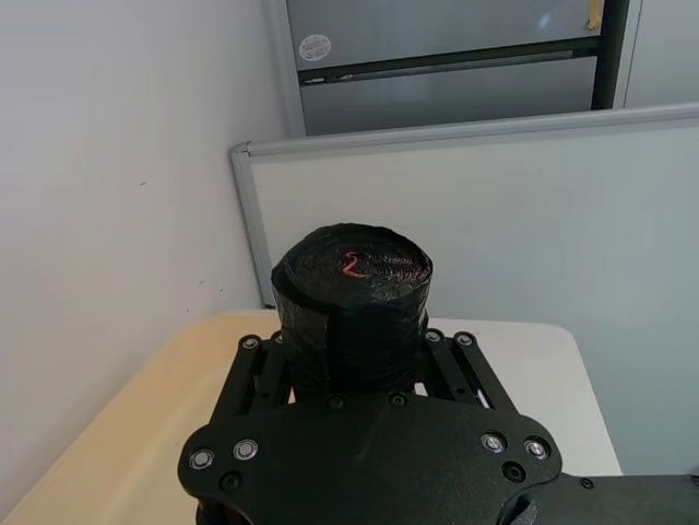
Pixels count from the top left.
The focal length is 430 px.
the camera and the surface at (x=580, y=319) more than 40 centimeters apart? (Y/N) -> Y
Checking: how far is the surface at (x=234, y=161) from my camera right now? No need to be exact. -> 71 centimeters
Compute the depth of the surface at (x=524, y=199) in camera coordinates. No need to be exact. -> 69 centimeters
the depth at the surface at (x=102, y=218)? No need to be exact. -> 44 centimeters
